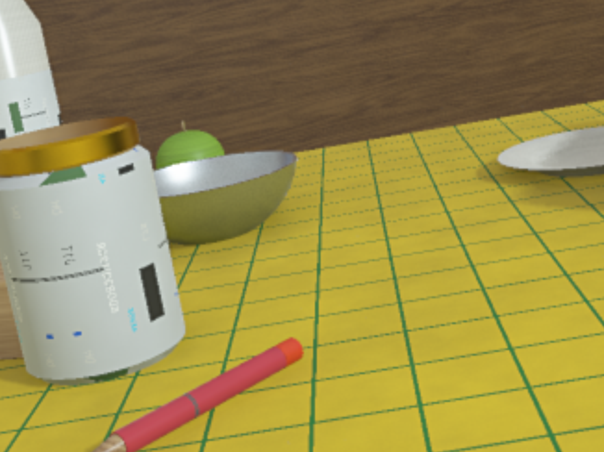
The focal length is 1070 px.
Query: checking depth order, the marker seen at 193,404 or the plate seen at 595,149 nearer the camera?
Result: the marker
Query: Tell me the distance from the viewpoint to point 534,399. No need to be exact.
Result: 0.45 m
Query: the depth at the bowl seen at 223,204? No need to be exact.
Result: 0.79 m
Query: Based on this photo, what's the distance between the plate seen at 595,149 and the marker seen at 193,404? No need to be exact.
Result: 0.52 m
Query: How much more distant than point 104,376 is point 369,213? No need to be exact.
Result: 0.26 m
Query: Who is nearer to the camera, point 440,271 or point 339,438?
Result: point 339,438
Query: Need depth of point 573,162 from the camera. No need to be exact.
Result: 0.86 m
